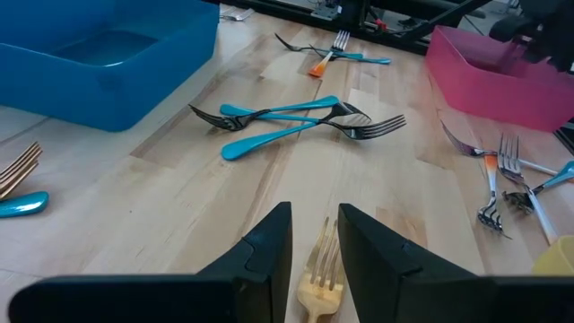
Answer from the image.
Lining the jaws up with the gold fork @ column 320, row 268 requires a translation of 1.1cm right and 8.1cm down.
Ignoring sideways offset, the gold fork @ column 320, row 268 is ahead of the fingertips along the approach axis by 6.7cm.
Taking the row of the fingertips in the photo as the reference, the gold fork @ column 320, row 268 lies below it.
